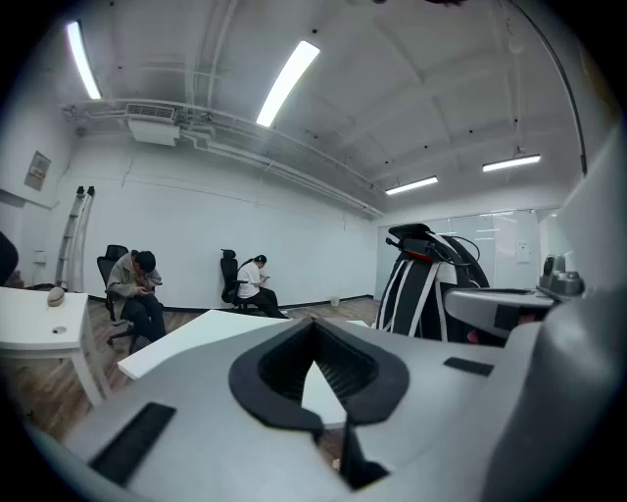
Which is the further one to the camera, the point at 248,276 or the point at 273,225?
the point at 273,225

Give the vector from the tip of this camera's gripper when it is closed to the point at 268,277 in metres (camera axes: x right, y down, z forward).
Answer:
(-0.801, 0.495, 2.549)

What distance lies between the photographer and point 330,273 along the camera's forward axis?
3754 mm

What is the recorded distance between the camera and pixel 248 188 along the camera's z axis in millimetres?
2658

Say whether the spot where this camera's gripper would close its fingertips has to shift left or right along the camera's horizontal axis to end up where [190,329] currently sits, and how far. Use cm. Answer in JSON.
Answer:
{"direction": "left", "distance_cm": 49.8}

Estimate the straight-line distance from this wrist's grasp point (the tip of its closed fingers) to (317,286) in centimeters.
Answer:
351.3

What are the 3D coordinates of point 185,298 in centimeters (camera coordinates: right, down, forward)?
(-209.7, 83.6, 196.1)

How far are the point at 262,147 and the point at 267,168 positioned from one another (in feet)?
2.111

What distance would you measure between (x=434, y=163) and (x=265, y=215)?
4.206 metres

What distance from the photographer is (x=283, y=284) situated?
3.017m

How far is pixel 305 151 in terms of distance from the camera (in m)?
2.790

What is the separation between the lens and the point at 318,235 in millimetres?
3592

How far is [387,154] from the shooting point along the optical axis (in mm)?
3080

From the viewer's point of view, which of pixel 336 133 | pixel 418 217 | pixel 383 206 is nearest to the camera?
pixel 336 133

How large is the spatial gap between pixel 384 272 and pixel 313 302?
2.399 metres

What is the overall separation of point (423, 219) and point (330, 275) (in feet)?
9.839

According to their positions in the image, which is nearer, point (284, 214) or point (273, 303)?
point (273, 303)

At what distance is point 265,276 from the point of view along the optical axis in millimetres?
2646

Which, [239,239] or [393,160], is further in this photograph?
[393,160]

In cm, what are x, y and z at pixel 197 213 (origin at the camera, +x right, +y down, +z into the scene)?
(-194.7, -60.0, 212.9)

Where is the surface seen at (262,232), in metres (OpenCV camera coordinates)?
(-0.968, -0.303, 2.796)

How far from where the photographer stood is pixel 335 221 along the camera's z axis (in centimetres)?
394.6

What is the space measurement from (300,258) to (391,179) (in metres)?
3.480

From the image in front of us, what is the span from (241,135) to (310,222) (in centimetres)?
234.3

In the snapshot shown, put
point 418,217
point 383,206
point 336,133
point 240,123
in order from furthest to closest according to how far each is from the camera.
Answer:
point 383,206
point 418,217
point 336,133
point 240,123

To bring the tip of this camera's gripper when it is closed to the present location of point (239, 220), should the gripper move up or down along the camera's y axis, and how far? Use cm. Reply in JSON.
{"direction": "up", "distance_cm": 57.6}

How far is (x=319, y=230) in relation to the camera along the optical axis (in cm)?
361.2
